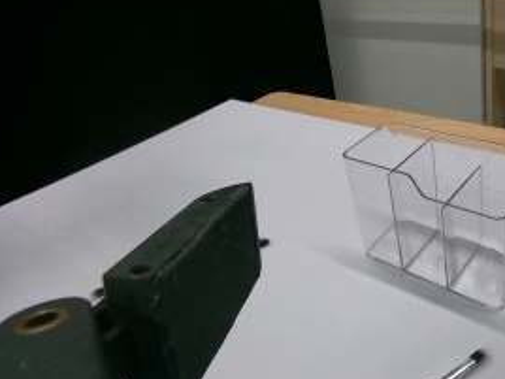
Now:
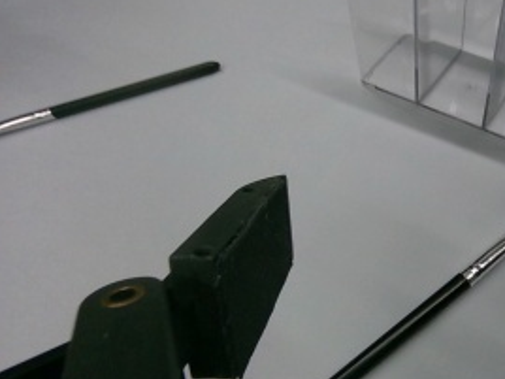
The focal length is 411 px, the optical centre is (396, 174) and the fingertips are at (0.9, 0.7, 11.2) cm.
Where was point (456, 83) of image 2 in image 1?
[432, 255]
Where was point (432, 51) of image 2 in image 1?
[410, 235]
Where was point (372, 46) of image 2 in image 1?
[375, 228]
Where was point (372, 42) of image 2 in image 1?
[375, 225]
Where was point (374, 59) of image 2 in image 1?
[375, 237]
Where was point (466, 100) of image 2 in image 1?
[438, 268]
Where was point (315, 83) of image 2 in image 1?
[334, 255]
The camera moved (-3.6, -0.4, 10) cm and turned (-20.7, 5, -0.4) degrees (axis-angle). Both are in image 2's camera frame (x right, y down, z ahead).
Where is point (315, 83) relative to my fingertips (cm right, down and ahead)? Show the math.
Match in image 1: (334, 255)
Lens distortion: small
Corrected for the turn = (334, 255) rotated by (20.7, -5, 0.4) degrees = (297, 104)
Disparity in y = 104 - 83 = 21 px
Pixels from centre = 104 - 174 = -70 px
Depth = (focal length * move down - pixels from centre * move ahead) / disparity = (411 * (-0.4) - (-70) * 10) / 21 = (-164.4 - (-700)) / 21 = 535.6 / 21 = 25.5 cm
Right of the camera = (x - centre x) * depth / focal length = (315 - 396) * 25.5 / 411 = -5.0 cm
Down from the camera = (y - centre y) * depth / focal length = (83 - 174) * 25.5 / 411 = -5.6 cm
Offset = (right, down, depth) - fingertips = (-5.0, -5.6, 25.5) - (0.9, 0.7, 11.2) = (-5.9, -6.3, 14.3) cm
Between the fingers? no
